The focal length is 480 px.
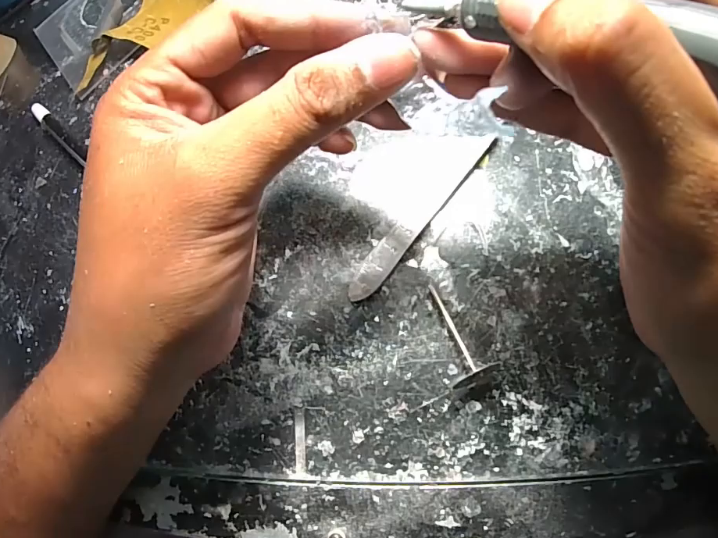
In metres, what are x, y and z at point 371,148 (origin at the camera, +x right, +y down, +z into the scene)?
(0.005, -0.058, 0.224)

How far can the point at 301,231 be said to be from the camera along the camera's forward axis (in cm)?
21.8

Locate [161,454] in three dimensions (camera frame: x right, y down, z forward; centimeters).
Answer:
(-9.6, 8.5, 20.4)

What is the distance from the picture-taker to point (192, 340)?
127 millimetres

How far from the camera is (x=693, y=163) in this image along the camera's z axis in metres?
0.07

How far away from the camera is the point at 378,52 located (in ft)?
0.39

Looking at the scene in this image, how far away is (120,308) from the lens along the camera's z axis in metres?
0.12

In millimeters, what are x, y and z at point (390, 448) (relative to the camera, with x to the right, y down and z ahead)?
(13, 76, 192)

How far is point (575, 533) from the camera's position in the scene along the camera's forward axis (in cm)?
17.2

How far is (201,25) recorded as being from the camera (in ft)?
0.40

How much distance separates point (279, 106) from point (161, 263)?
1.92 inches

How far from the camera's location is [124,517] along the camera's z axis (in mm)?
199

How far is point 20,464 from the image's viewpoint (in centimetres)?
13.0
